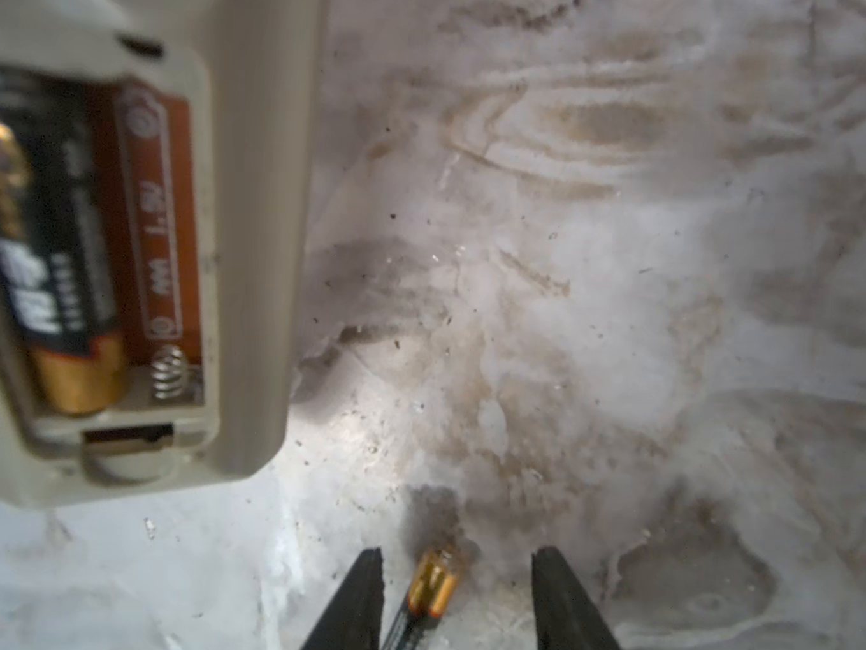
Question: Pulling the spring to centre it in the picture: is the trailing edge its right or left side? Answer in JSON.
Answer: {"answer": "left"}

Question: Which way, right or left in the camera view, would the spring need to slide to close the horizontal gap with the black battery located at (420,618)? Answer in JSON.
Answer: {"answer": "right"}

Question: Lowering the maximum range of a depth filter until one of the black battery located at (420,618) or the spring is dropped, which goes first? Answer in JSON.
Answer: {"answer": "the black battery"}

Question: For which would a laser rangefinder at the camera measure a longer light flight time: the black battery located at (420,618) or the spring? Answer in JSON.
Answer: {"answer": "the black battery"}

Question: Split the photo with one vertical cut so the loaded battery located at (42,247) and the black battery located at (420,618) land in different parts: is the black battery located at (420,618) in the right or left part? Answer in JSON.
Answer: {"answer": "right"}

Question: Which side of the image, right or left, is nearer to the loaded battery located at (42,247)? Answer in JSON.
Answer: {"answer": "left"}

